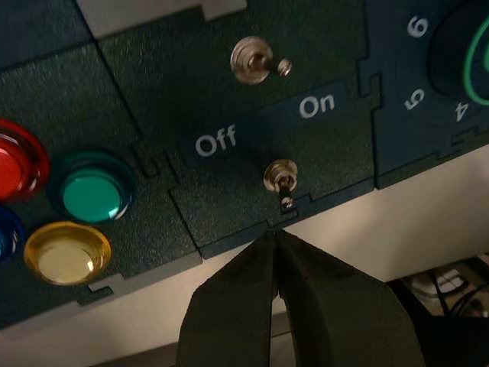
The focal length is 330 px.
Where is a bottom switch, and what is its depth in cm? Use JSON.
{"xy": [281, 177], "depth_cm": 15.0}
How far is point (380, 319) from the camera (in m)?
0.071
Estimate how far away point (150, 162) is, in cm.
13.5
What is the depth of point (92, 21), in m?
0.106
